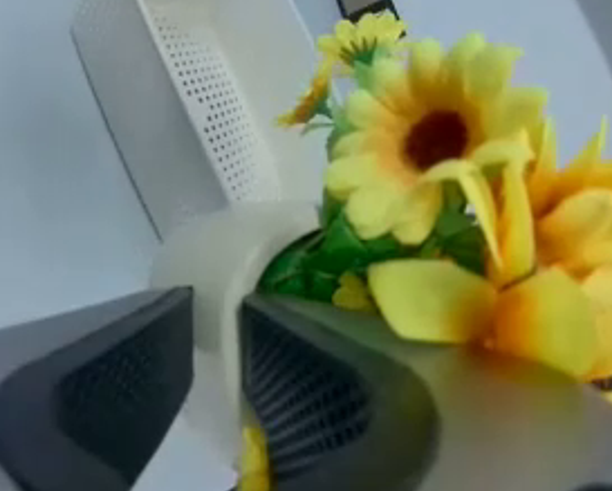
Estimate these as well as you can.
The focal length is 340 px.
- camera depth of the point at (70, 348): 6.6 cm
- the point at (460, 5) camera distance: 65.6 cm
- closer one (the point at (48, 252), the point at (149, 238)): the point at (48, 252)
- viewer distance to the point at (422, 14): 71.3 cm
- camera-nearest of the point at (236, 319) and the point at (68, 124): the point at (236, 319)
